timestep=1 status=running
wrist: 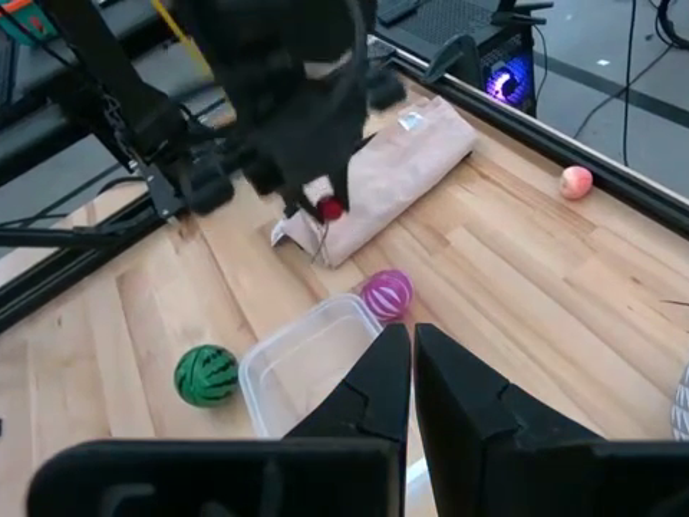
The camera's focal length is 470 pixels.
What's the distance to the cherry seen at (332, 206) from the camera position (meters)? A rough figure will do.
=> Approximately 0.40 metres
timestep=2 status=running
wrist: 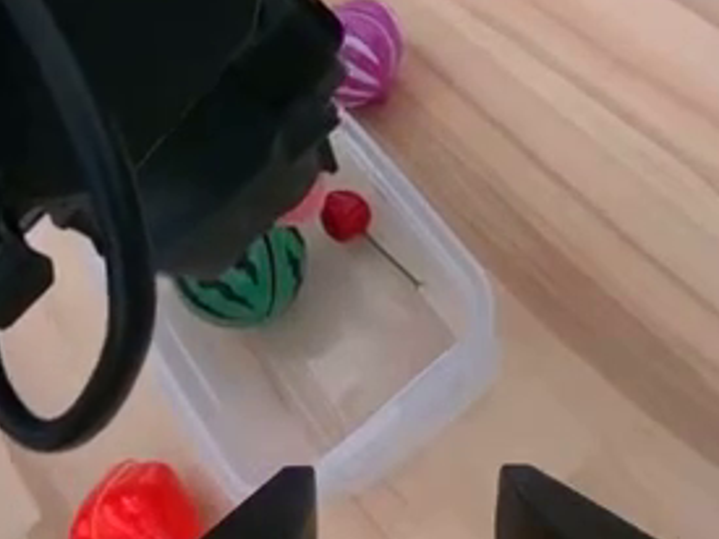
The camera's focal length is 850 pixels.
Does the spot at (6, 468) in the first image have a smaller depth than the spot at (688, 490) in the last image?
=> Nope
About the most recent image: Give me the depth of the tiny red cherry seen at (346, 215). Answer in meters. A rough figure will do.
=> Approximately 0.40 metres
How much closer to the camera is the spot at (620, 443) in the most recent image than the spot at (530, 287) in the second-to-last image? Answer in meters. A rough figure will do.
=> 0.10 metres
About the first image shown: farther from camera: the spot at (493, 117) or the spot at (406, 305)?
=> The spot at (493, 117)
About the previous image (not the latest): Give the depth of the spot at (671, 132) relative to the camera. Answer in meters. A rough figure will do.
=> Approximately 1.57 metres
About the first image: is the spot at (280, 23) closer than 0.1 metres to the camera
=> Nope
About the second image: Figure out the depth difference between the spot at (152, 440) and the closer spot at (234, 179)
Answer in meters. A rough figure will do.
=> Approximately 0.21 metres
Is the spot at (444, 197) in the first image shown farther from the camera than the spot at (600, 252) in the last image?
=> Yep
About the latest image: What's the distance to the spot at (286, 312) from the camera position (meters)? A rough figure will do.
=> Approximately 0.41 metres
